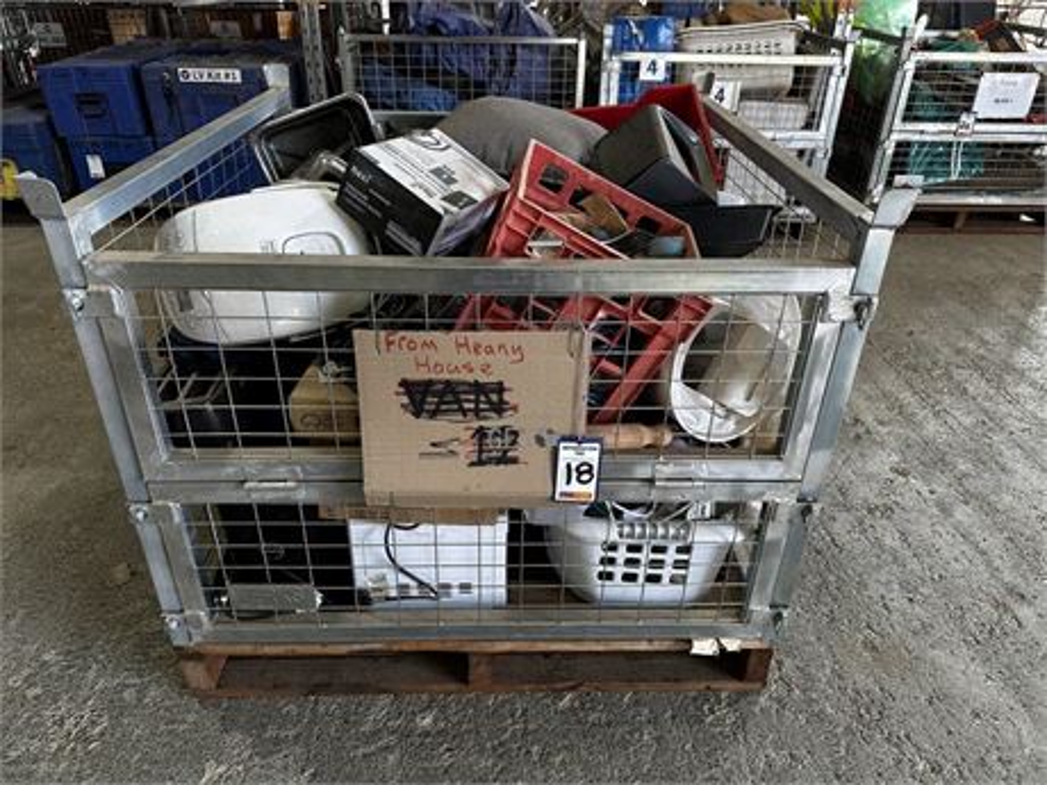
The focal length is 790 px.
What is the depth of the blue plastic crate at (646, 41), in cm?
330.7
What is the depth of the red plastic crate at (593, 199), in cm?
120.3
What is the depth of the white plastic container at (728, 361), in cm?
114.8
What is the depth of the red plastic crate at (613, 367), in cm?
111.1
